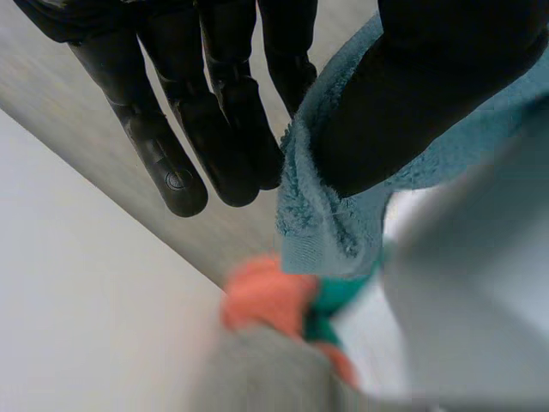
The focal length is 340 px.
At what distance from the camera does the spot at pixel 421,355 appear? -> 268 mm
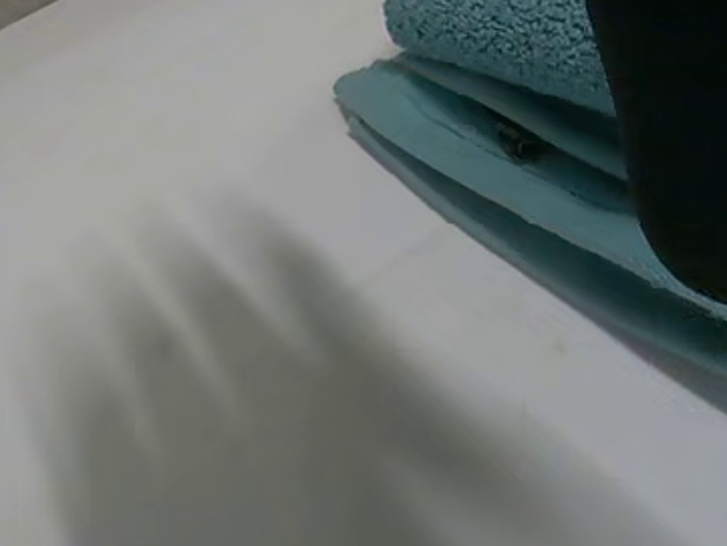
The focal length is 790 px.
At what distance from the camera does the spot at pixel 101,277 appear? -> 274 mm
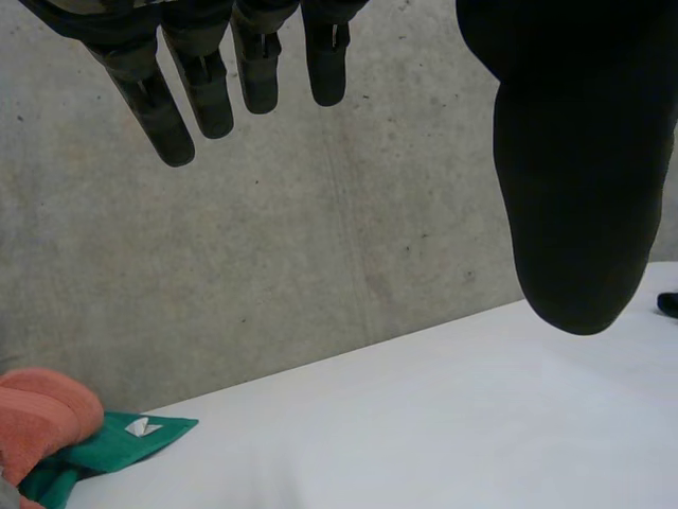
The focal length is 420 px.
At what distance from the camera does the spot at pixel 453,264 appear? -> 776 mm
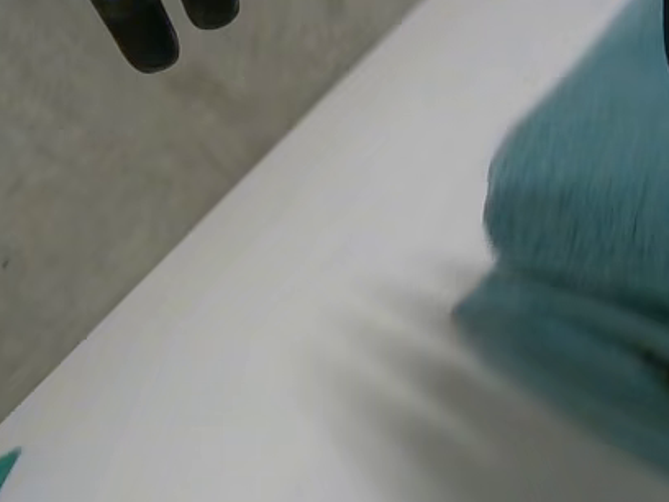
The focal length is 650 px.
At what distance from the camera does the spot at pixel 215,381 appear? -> 400 mm
